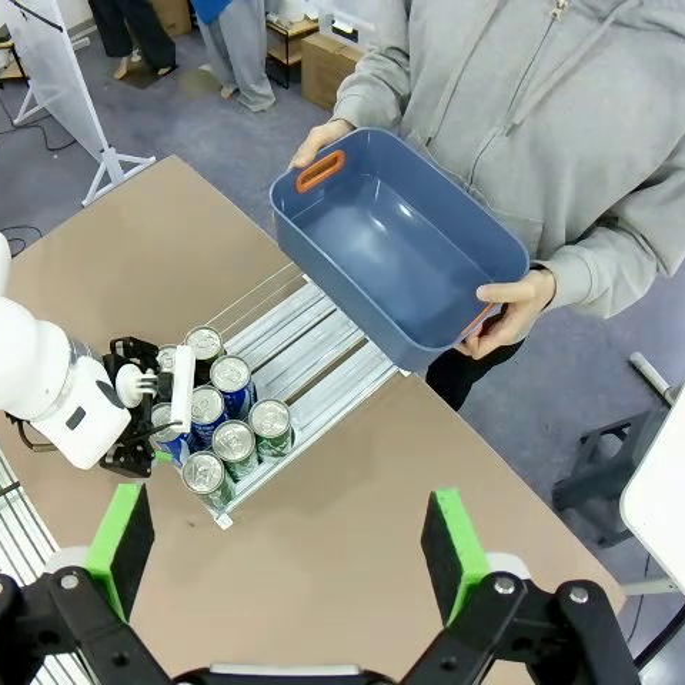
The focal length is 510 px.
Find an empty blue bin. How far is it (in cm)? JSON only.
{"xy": [400, 254], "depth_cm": 65.1}
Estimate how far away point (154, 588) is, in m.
0.665
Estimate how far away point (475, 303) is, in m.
0.590
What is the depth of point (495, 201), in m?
0.612
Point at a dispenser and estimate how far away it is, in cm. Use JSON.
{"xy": [298, 340], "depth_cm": 81.5}
